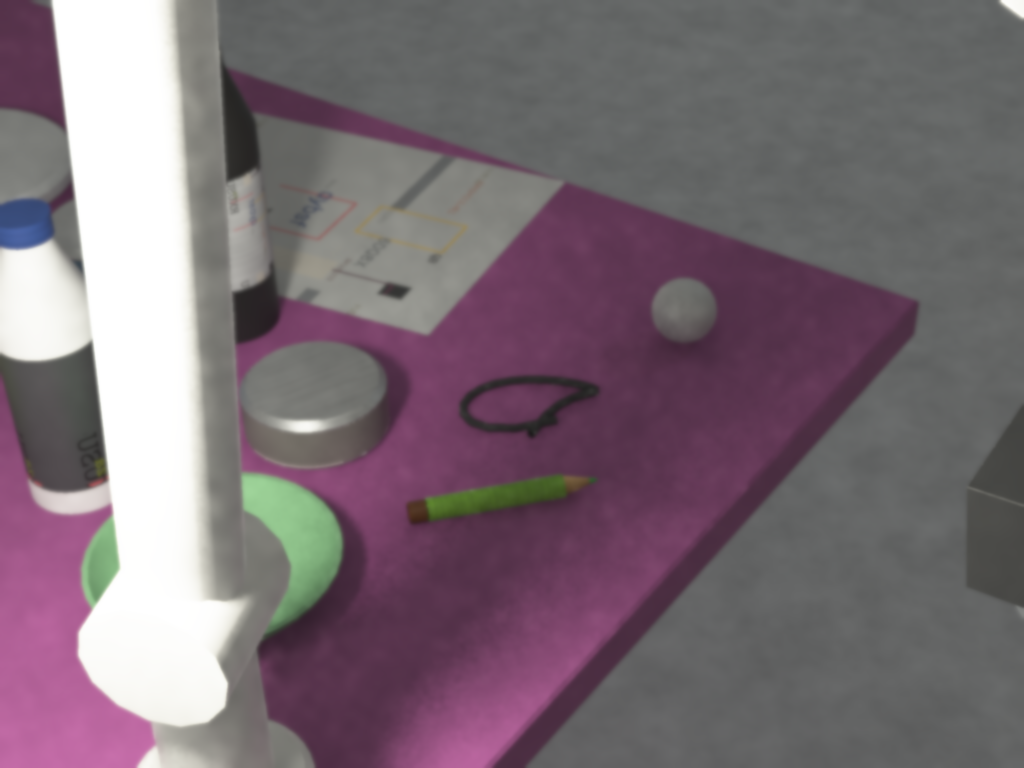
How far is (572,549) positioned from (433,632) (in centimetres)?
9.4

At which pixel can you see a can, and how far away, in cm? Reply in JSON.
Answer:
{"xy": [314, 405], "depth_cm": 93.6}

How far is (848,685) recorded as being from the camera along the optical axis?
1.83 metres

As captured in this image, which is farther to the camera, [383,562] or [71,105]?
[383,562]

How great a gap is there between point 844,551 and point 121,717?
4.396 feet

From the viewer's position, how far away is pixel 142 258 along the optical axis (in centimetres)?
52.9

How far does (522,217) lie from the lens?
1.16 m

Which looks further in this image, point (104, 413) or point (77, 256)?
point (77, 256)

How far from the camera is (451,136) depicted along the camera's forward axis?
2.86m

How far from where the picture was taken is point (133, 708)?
0.65m

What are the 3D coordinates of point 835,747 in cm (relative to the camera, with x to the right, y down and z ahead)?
(34.3, 38.5, 176.0)

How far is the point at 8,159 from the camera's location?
120.7cm

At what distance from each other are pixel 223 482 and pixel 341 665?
24.5 cm

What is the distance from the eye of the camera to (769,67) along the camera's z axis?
9.978ft

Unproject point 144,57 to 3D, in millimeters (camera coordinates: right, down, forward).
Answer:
(-108, -96, 487)

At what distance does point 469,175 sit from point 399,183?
5.1 cm

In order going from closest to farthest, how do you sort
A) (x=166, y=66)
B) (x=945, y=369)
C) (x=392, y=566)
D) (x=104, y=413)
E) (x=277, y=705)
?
1. (x=166, y=66)
2. (x=104, y=413)
3. (x=277, y=705)
4. (x=392, y=566)
5. (x=945, y=369)

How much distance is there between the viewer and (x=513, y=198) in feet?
3.88
